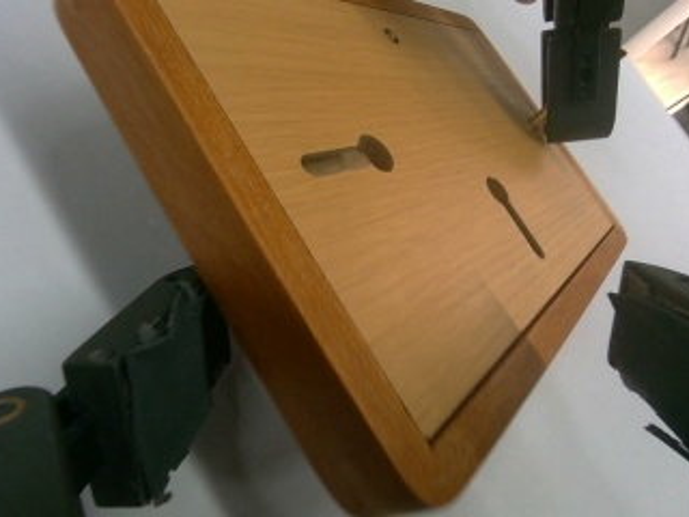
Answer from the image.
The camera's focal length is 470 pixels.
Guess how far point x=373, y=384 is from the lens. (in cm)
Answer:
About 7.4 cm
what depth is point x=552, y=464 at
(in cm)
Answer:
About 14.4 cm
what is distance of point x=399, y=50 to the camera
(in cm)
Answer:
About 13.8 cm
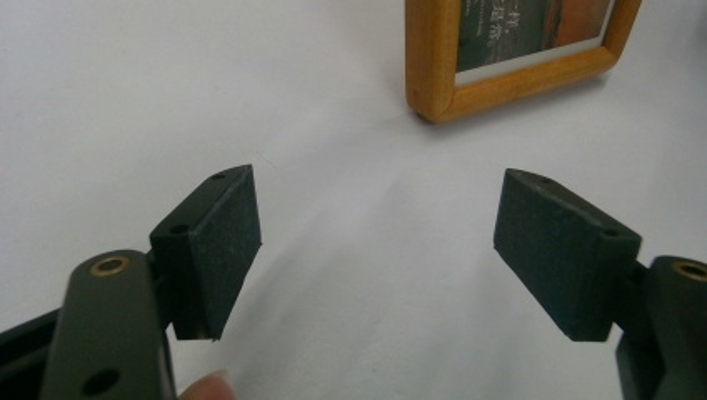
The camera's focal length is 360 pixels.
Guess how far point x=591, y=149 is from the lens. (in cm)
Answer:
About 17.6 cm
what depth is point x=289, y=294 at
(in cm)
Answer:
About 12.5 cm
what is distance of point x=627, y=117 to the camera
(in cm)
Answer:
About 19.0 cm
